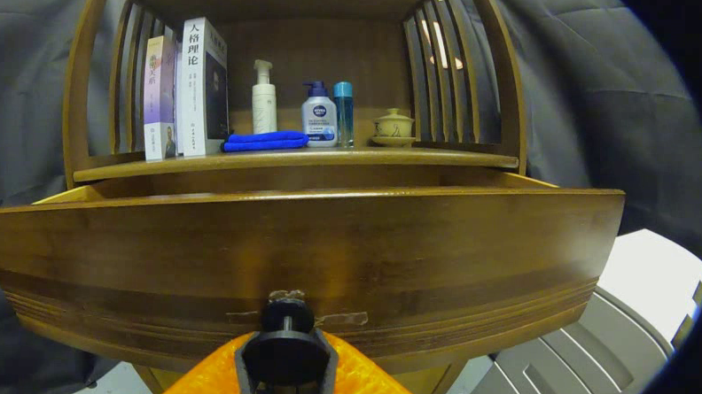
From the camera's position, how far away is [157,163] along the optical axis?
0.869 feet

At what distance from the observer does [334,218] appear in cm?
12.5

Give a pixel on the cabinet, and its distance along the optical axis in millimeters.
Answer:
(296, 51), 561 millimeters

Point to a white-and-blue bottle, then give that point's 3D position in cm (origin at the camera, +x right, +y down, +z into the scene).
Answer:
(318, 114), at (-5.1, -16.6, 48.7)

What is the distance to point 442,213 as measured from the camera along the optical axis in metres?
0.133

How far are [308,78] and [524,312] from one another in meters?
0.603

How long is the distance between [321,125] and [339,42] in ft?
0.892

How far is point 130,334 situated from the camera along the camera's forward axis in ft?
0.394

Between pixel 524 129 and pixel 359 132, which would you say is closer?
pixel 524 129

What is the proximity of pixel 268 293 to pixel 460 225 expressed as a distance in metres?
0.101

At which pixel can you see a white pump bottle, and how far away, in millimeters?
(263,97), 487 millimeters

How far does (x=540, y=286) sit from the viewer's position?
16.1cm

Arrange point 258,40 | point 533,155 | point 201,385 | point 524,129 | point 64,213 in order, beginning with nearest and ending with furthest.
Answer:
point 201,385, point 64,213, point 524,129, point 258,40, point 533,155

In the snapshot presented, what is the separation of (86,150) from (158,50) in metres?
0.218

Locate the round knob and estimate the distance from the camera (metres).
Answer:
[288, 338], 0.100 metres

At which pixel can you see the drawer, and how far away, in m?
[296,256], 0.126 m

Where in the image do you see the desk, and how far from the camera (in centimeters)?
(296,160), 29.7 centimeters

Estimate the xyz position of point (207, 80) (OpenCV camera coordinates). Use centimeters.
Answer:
(-21.5, -22.2, 38.8)

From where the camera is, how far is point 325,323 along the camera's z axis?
5.36 inches

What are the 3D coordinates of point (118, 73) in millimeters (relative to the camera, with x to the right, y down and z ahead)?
(-341, -237, 303)

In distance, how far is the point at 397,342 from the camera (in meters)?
0.145

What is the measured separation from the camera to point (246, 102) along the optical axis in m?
0.563

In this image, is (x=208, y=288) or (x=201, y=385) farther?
(x=208, y=288)
